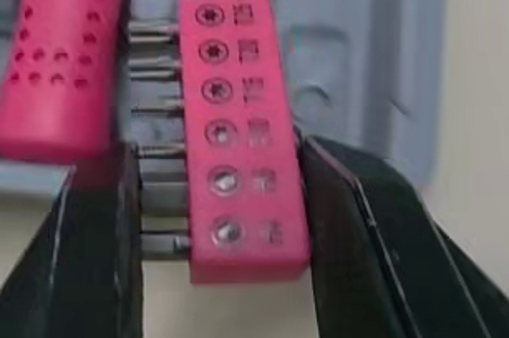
What's the depth to the pink bit holder at [226, 67]?
a: 152 mm
b: 213 mm
c: 108 mm
Answer: c: 108 mm
open gripper how much for the pink bit holder at [226, 67]? Roughly is fine.
Answer: 17 mm
